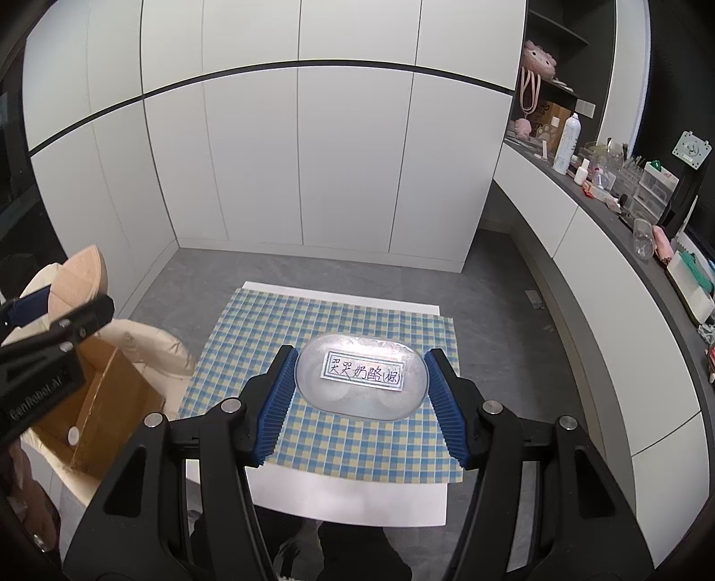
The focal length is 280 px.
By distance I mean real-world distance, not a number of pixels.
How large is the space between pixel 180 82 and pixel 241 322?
1229mm

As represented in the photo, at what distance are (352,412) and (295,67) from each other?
123.2 cm

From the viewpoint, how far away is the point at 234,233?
4.837ft

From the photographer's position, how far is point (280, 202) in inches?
51.99

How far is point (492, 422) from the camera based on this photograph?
6.4cm

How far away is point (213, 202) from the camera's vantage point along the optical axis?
133.4 centimetres

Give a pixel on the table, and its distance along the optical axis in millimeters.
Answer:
[358, 501], 377 millimeters

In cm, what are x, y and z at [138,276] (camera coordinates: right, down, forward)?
(-123.5, -4.4, 119.7)

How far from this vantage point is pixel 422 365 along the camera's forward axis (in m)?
0.11

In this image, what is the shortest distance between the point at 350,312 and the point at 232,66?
3.808 ft

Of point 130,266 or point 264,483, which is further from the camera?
point 130,266

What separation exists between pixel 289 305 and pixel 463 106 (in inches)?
40.36

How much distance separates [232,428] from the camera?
6.4 cm

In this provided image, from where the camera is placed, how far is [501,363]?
1105 millimetres

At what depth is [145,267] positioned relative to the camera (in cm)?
125.7

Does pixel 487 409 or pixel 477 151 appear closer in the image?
pixel 487 409

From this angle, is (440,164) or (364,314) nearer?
(364,314)

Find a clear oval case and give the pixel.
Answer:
[362, 380]

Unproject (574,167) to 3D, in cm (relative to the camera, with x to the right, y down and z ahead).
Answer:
(78.4, -42.3, 70.9)
